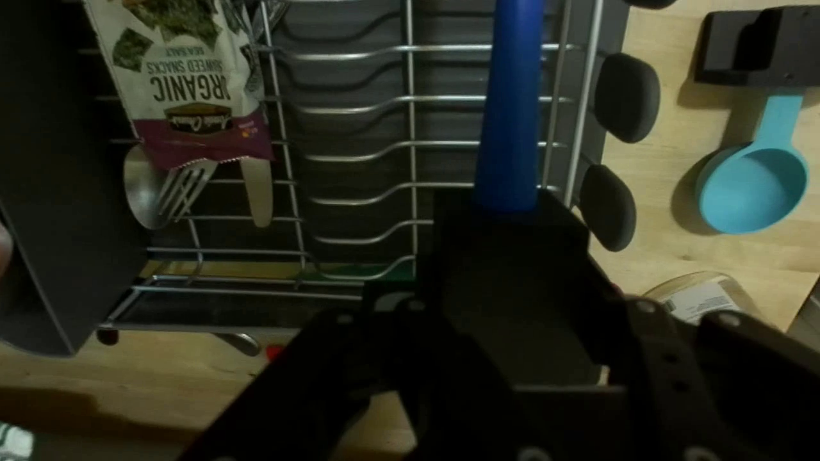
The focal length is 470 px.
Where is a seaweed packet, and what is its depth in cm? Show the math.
Pixel: (177, 50)
Endpoints: (117, 87), (260, 69)
Apparent size = √((260 − 117)² + (87 − 69)²) = 144 px
Actual size ≈ 8.6 cm
Depth = focal length × actual size ÷ apparent size = 470 × 8.6 ÷ 144 = 28.1 cm
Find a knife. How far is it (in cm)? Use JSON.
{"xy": [257, 178], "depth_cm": 33.8}
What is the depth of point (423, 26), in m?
0.299
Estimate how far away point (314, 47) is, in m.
0.315
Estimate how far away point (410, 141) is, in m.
0.333
